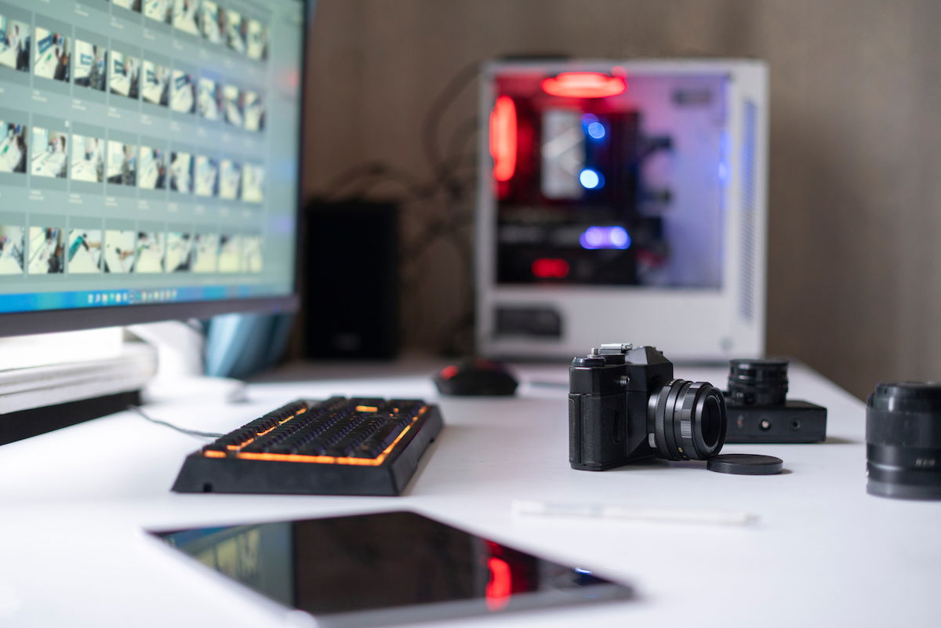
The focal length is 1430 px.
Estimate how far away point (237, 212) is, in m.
1.452
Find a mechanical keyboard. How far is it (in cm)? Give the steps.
Location: (318, 449)
Opposite edges: (180, 470), (441, 429)
Size in the image = √((441 - 180)² + (470 - 429)²) = 264 px
True size ≈ 18.7 cm
Depth = focal length × true size / size in the image = 1430 × 18.7 / 264 = 101.3 cm
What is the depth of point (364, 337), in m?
1.986
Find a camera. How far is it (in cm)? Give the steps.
Location: (638, 410)
Opposite edges: (568, 401), (724, 423)
Size in the image = √((724 - 568)² + (423 - 401)²) = 158 px
True size ≈ 12.0 cm
Depth = focal length × true size / size in the image = 1430 × 12.0 / 158 = 108.6 cm
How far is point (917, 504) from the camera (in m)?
0.989
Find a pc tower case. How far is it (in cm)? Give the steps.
Location: (623, 207)
Opposite edges: (532, 357), (710, 60)
Size in the image = √((710 - 532)² + (357 - 60)²) = 346 px
True size ≈ 47.1 cm
Depth = focal length × true size / size in the image = 1430 × 47.1 / 346 = 194.7 cm
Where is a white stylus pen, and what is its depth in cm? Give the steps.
Location: (629, 513)
Opposite edges: (512, 506), (757, 518)
Size in the image = √((757 - 512)² + (518 - 506)²) = 245 px
True size ≈ 16.2 cm
Depth = focal length × true size / size in the image = 1430 × 16.2 / 245 = 94.6 cm
